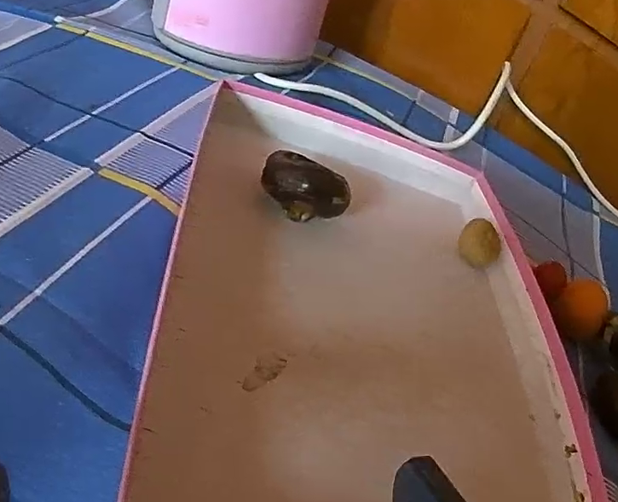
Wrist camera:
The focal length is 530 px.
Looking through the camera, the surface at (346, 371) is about 21.0 centimetres away.
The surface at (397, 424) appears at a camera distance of 19.9 centimetres.
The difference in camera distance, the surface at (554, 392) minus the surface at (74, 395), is 6.9 centimetres.
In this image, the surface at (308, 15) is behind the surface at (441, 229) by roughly 8.0 centimetres.
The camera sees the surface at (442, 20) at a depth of 51.3 centimetres.
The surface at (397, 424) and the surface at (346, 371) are 3.0 centimetres apart.
